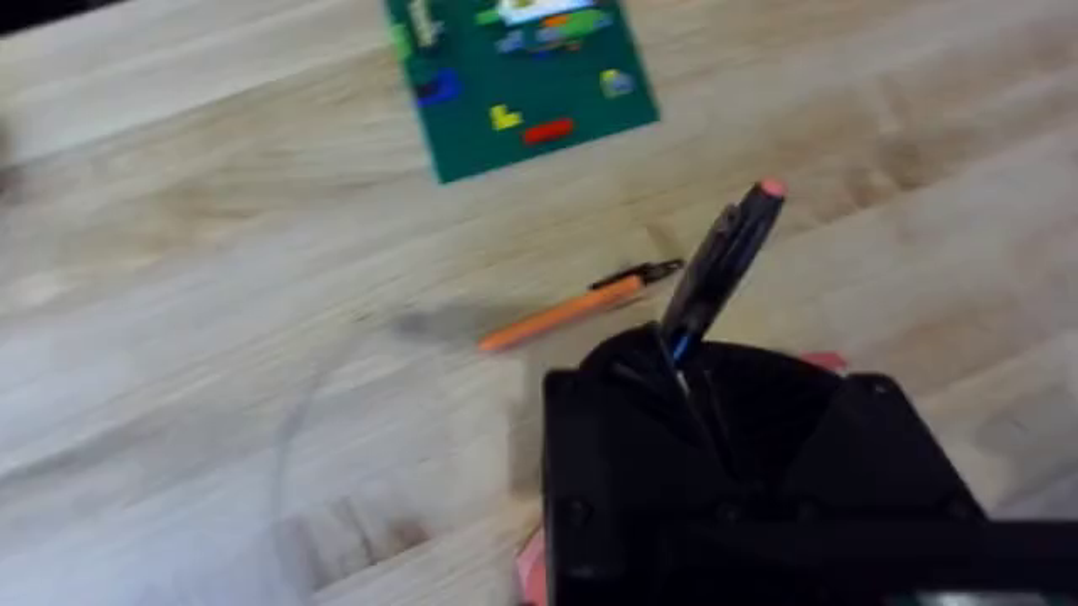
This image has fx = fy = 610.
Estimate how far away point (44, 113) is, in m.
0.402
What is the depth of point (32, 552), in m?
0.362
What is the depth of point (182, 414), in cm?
38.0
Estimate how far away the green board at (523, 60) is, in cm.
43.7
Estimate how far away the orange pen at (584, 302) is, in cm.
40.8
